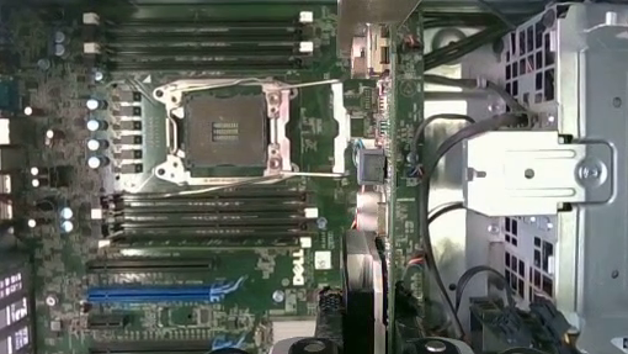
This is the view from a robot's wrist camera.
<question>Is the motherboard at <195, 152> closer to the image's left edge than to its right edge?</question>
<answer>Yes</answer>
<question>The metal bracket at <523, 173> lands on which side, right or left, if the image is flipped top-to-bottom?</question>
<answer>Right</answer>
